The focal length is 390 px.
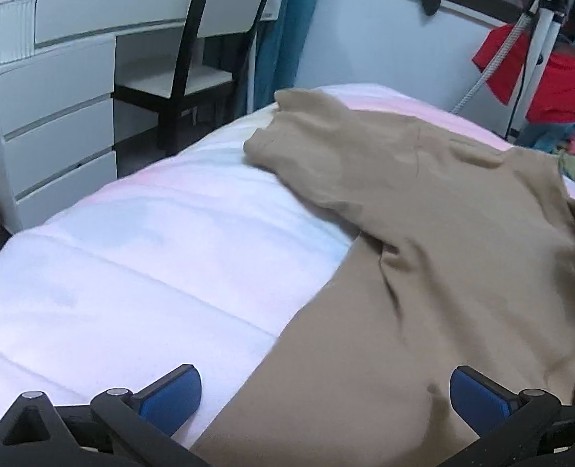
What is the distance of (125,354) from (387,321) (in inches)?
5.13

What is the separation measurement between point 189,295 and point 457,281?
15.1cm

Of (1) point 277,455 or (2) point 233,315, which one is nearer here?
(1) point 277,455

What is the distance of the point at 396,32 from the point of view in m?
1.403

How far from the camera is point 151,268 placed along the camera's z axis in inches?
8.13

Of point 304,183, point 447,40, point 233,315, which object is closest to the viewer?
point 233,315

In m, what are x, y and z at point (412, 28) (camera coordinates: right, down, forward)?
(0.472, -0.835, 1.363)

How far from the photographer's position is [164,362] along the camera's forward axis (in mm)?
164

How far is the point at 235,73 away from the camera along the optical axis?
134.5 cm

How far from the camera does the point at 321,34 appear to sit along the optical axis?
61.38 inches

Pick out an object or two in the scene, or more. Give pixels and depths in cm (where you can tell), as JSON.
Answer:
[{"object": "chair", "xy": [213, 40]}, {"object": "tan long-sleeved garment", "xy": [455, 245], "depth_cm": 24.4}, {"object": "white dresser", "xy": [55, 82], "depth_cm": 76.5}]

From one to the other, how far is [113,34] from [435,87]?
3.866ft

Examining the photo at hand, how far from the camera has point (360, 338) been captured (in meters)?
0.180

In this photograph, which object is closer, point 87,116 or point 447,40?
point 87,116

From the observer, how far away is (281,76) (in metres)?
1.681

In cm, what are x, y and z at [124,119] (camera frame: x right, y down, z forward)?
(-65.3, -46.2, 142.3)

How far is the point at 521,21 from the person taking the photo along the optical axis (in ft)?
2.569

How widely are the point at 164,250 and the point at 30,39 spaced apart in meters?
0.807
